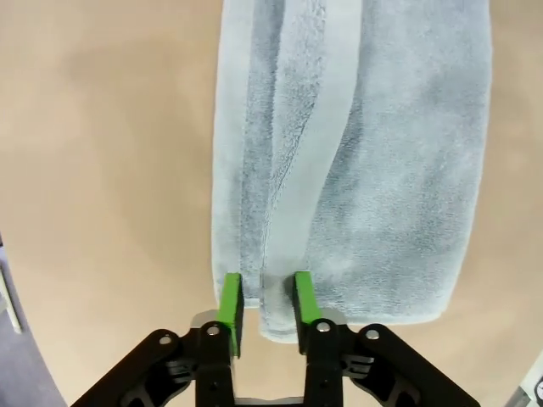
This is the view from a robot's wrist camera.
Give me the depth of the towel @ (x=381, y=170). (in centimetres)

About 17.4 cm

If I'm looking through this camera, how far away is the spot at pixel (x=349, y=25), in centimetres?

About 13.8 cm

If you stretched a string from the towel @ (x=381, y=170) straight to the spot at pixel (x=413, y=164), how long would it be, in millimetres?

About 22 mm

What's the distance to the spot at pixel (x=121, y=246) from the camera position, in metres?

About 0.192 m

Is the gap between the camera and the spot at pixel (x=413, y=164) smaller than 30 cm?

Yes

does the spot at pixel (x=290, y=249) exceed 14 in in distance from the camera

No

